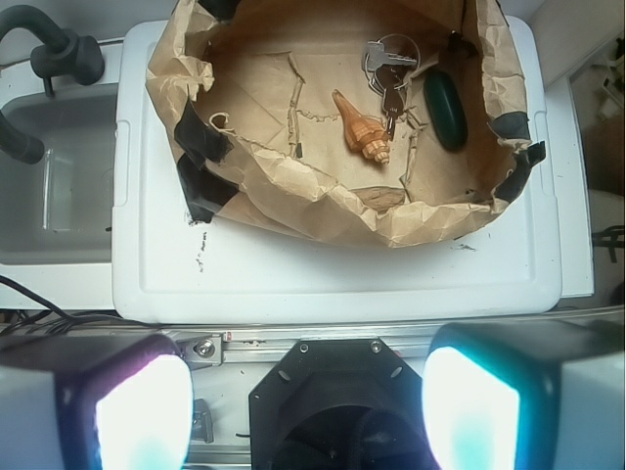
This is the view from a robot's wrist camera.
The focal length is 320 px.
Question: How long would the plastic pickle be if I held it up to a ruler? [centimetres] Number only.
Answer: 7.9

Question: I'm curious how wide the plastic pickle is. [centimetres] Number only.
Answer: 2.9

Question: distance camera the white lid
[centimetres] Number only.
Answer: 28.7

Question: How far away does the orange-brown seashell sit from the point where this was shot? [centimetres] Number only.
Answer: 27.3

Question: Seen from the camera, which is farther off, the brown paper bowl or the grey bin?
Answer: grey bin

